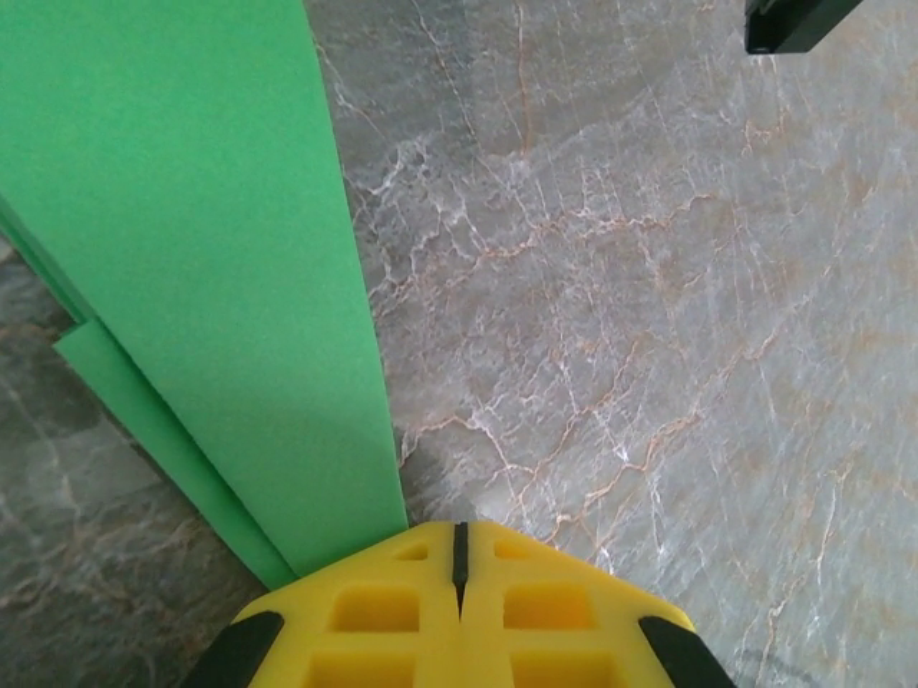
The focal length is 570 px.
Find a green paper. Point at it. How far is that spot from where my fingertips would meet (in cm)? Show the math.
Where the fingertips would meet: pixel (459, 554), depth ≈ 9.4 cm
Green paper: pixel (169, 158), depth ≈ 6.4 cm
Ahead = object depth - fingertip depth = 6.4 - 9.4 = -3.0 cm
Right of the fingertips ≈ -3.3 cm
Down from the fingertips ≈ -5.6 cm
Total distance = sqrt(ahead^2 + right^2 + down^2) = sqrt((-3.0)^2 + (-3.3)^2 + (-5.6)^2) = 7.2 cm
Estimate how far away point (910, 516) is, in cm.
31.6
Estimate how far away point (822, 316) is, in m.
0.23
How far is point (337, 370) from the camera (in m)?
0.08
